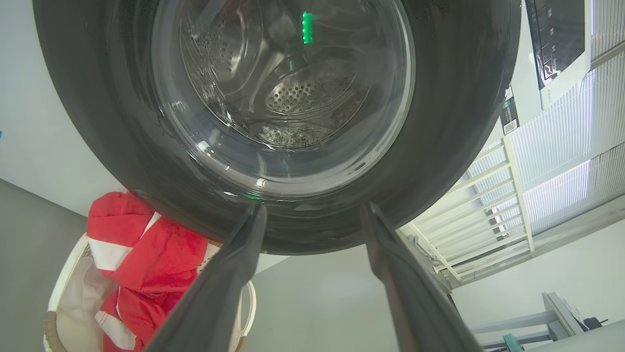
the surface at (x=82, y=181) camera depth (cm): 32.9
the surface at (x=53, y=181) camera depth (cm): 32.1
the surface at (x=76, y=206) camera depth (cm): 35.3
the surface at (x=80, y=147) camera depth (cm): 30.1
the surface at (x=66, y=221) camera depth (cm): 36.9
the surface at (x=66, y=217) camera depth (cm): 36.5
